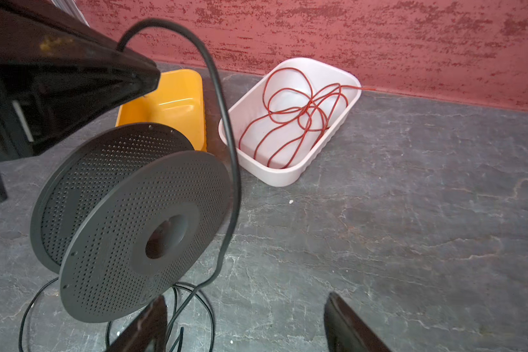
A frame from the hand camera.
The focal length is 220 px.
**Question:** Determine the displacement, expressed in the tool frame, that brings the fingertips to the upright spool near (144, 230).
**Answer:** You'd move 8.9 centimeters to the left, 4.0 centimeters down and 10.2 centimeters forward.

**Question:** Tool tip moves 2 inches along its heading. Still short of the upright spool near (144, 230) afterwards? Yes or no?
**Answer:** Yes.

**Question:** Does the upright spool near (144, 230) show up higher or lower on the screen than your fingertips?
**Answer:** The upright spool near (144, 230) is higher in the photo.

